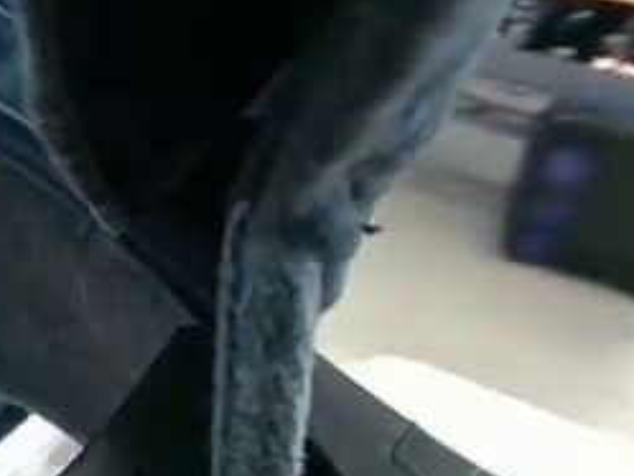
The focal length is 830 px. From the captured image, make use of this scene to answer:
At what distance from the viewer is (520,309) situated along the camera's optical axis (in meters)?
2.571

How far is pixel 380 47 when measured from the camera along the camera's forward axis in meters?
0.074

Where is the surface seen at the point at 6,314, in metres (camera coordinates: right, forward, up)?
(-0.055, 0.141, -0.014)

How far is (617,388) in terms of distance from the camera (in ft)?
7.567

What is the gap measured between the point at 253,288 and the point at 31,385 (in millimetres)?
90

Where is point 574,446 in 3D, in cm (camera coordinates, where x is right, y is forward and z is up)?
(12.8, 45.4, -10.7)

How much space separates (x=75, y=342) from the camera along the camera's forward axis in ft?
0.457

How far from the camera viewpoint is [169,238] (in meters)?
0.098

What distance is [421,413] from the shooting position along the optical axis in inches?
18.65

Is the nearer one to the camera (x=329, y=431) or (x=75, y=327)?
(x=329, y=431)

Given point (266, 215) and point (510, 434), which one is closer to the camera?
point (266, 215)

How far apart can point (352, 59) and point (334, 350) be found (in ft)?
7.156

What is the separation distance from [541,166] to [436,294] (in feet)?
1.634

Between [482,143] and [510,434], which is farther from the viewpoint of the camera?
[482,143]

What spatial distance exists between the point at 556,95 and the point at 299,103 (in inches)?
109.08

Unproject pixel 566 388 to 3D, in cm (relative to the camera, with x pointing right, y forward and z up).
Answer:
(62.2, 226.6, -38.3)

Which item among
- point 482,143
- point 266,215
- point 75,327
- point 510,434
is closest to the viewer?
point 266,215

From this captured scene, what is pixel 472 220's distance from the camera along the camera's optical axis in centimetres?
303.3

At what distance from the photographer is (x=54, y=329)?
0.140 m

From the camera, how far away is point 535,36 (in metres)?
3.175

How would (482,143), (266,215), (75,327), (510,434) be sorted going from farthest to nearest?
1. (482,143)
2. (510,434)
3. (75,327)
4. (266,215)
